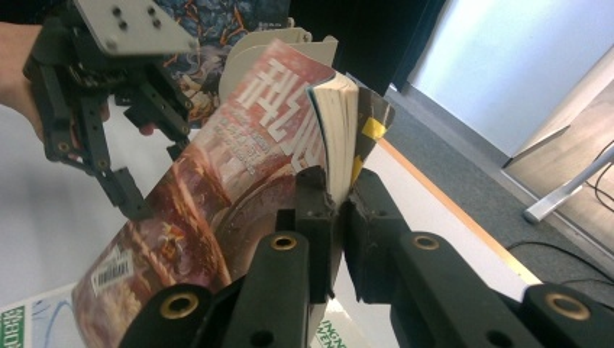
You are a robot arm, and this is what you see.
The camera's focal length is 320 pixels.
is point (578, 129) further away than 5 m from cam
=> No
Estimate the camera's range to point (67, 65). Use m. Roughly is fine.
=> 0.20 m
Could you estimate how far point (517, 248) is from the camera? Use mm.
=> 1315 mm
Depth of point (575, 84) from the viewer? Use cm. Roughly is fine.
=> 133 cm
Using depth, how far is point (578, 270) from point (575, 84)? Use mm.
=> 781 mm
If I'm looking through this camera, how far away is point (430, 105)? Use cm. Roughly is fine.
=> 187 cm
